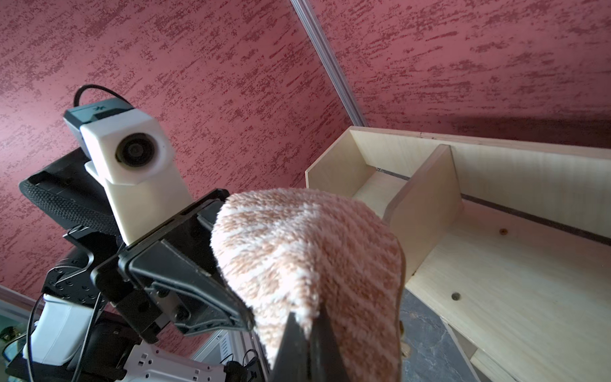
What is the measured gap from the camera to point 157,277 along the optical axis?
0.126 metres

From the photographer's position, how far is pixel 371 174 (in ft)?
1.572

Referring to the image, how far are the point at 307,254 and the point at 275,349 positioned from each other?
0.111ft

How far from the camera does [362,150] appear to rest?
439 millimetres

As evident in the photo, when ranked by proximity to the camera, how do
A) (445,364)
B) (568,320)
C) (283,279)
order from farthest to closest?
(445,364) → (568,320) → (283,279)

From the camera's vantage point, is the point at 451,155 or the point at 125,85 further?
the point at 125,85

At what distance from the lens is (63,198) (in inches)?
7.49

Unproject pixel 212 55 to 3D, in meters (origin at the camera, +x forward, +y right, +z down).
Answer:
(0.586, -0.245, -0.334)

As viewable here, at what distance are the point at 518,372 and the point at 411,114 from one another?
569mm

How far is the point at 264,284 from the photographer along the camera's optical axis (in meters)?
0.089

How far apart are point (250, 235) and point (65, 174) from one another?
19.7cm

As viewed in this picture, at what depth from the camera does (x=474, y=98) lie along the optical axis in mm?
465

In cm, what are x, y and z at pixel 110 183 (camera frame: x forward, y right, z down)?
(13.9, -12.2, -0.4)

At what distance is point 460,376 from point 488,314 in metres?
0.259

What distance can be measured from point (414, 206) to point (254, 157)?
544 millimetres

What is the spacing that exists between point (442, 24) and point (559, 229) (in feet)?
1.212

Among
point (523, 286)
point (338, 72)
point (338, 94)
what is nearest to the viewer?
point (523, 286)

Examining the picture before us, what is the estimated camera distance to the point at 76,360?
32.5 centimetres

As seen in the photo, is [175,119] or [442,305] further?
[175,119]

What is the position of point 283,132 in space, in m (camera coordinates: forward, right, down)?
(0.727, -0.071, -0.177)

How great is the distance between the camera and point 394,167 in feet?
1.268

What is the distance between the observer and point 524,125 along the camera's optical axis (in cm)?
43.0
